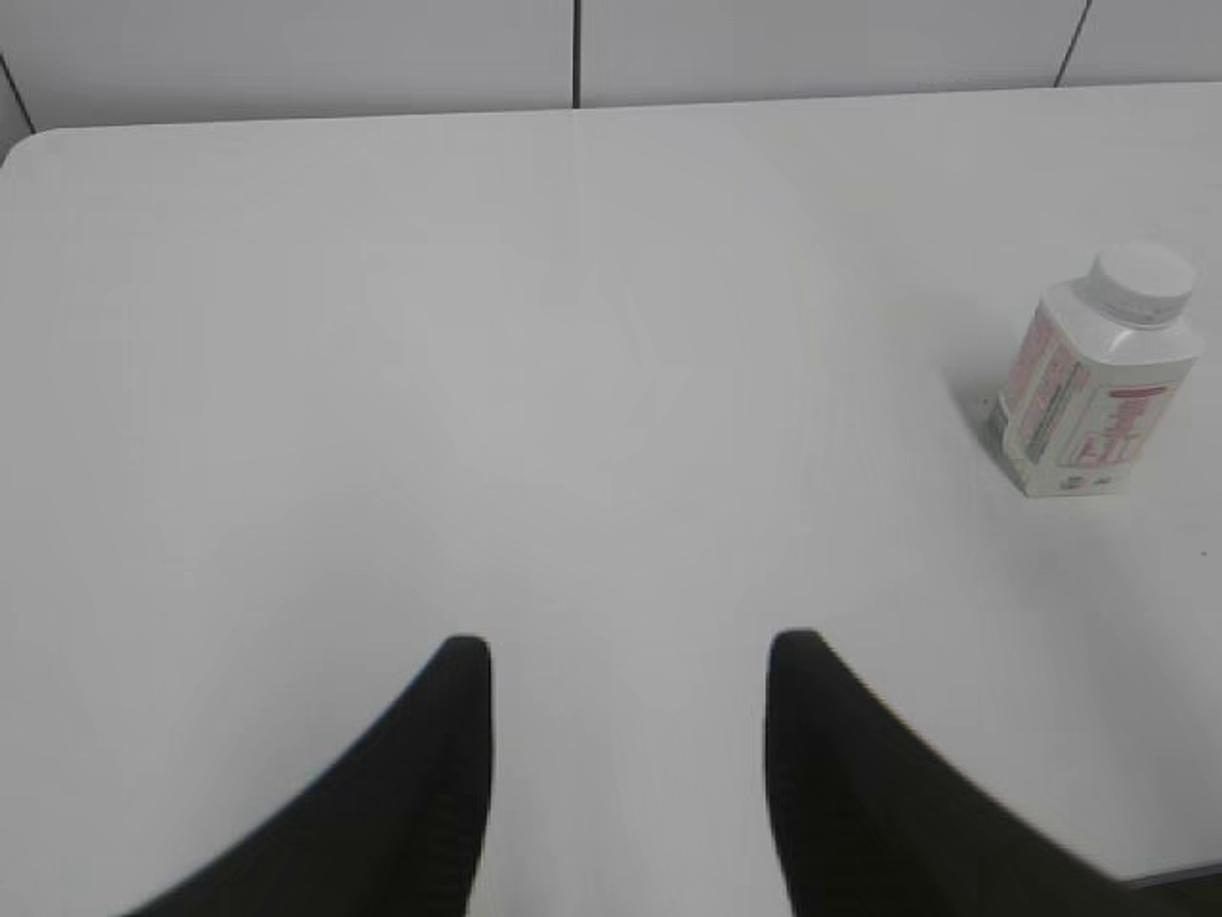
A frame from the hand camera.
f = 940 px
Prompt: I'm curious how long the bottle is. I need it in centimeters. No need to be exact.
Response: 12 cm.

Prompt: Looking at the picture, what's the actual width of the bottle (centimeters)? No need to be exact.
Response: 6 cm.

